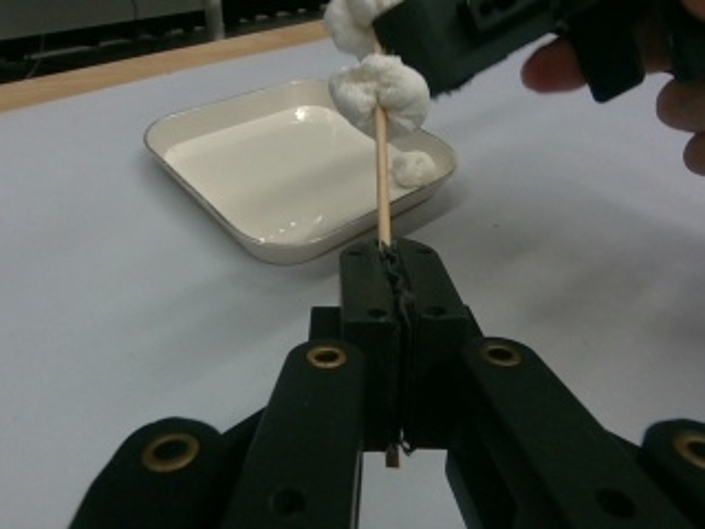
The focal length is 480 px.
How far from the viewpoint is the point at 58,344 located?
196mm

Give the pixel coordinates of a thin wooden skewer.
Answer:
(380, 184)

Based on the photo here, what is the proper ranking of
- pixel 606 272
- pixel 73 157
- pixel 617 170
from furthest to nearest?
pixel 617 170 > pixel 73 157 > pixel 606 272

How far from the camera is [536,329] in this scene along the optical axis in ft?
0.735

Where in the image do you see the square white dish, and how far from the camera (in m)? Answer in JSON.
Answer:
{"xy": [203, 122], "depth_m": 0.315}

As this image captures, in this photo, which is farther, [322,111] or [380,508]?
[322,111]

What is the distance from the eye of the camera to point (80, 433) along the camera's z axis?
0.170 metres

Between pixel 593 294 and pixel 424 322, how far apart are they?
0.663 ft

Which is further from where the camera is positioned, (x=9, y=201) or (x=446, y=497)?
(x=9, y=201)

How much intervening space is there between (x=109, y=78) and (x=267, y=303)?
317 millimetres

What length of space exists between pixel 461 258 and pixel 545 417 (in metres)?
0.201

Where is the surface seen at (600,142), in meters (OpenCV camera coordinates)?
(0.185, -0.091, 0.360)

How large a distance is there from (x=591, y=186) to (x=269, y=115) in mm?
226

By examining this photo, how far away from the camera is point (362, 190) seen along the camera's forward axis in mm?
289

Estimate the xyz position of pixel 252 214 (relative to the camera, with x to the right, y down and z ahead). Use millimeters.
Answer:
(-56, -27, 264)

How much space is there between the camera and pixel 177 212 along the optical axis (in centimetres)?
26.4

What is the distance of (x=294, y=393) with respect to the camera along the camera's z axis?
0.063 meters

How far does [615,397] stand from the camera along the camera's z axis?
201 mm

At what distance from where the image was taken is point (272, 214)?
0.265 metres
